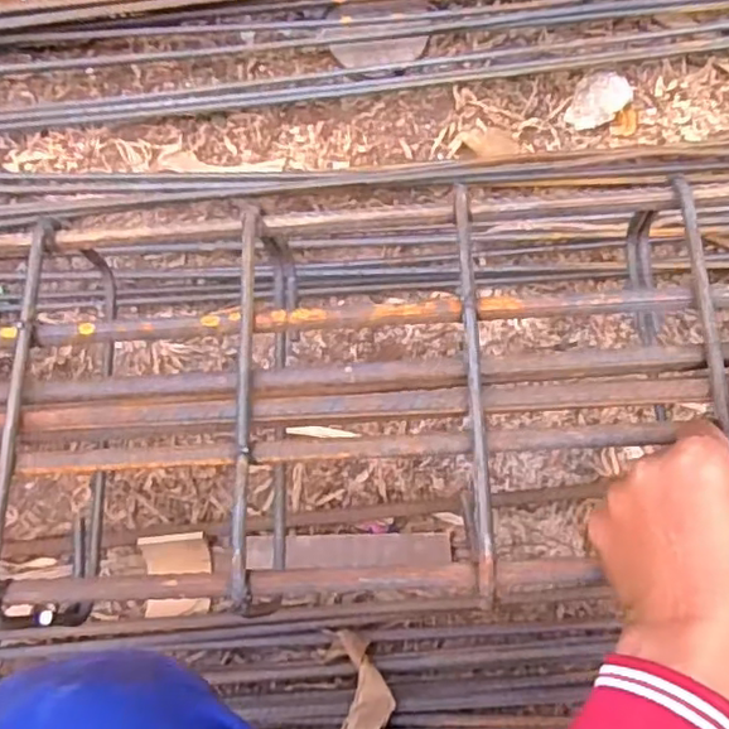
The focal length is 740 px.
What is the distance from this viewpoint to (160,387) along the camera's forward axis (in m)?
0.440

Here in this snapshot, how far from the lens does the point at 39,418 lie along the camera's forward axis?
436 millimetres

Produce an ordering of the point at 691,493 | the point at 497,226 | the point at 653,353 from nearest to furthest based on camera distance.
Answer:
the point at 691,493
the point at 653,353
the point at 497,226

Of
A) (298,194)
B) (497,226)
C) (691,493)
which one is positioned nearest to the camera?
(691,493)

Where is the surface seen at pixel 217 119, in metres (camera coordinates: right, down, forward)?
(-0.147, -0.247, 0.744)

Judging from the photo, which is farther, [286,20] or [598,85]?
[286,20]

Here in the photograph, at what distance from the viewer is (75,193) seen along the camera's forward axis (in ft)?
2.353

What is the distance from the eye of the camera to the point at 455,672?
60.6 cm

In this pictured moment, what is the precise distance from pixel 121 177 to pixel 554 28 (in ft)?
1.471

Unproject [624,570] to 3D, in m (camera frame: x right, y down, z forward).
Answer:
(0.120, 0.095, 0.342)

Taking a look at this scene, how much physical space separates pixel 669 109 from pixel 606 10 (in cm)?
12.3

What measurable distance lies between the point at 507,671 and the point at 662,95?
0.537 meters

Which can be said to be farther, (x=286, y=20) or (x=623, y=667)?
(x=286, y=20)

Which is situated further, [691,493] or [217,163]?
[217,163]

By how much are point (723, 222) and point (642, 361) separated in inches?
11.94

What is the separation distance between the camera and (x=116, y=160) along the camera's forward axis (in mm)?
726

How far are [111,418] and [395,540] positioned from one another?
11.50 inches

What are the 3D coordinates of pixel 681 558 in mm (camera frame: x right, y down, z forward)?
(138, 84, 320)

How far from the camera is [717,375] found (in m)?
0.390

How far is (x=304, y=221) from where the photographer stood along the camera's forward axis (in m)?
0.455

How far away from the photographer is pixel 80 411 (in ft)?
1.440

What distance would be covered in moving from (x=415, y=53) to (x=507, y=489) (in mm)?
435

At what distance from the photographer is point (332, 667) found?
59.0 cm
